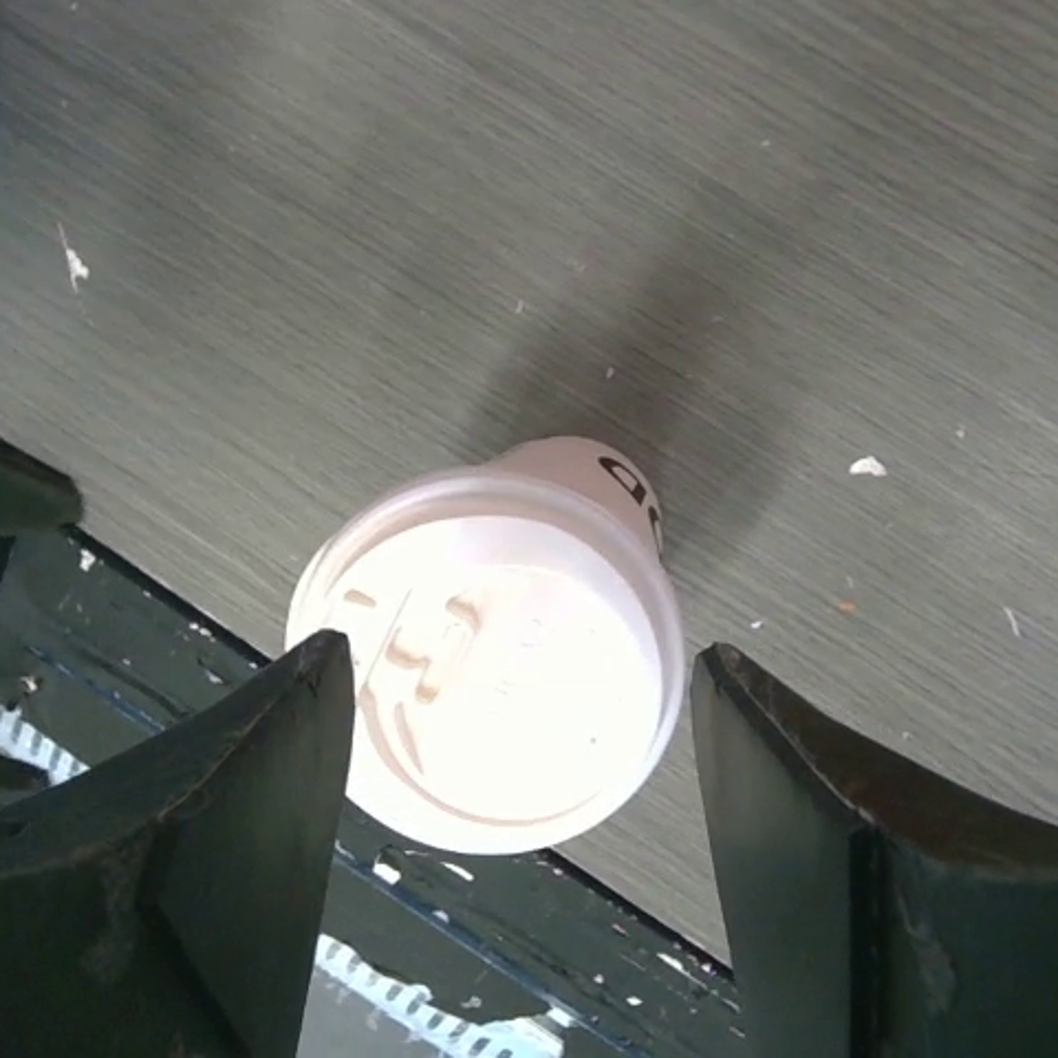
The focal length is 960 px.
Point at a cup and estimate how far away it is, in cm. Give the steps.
Pixel: (490, 585)
Endpoints: (440, 472), (558, 843)
Apparent size = sqrt((558 - 440)^2 + (843 - 472)^2) = 389 px
True size ≈ 8.7 cm
Distance = focal length * true size / apparent size = 960 * 8.7 / 389 = 21.5 cm
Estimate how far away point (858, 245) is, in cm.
26.4
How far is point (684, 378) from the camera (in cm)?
29.2
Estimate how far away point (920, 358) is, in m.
0.270
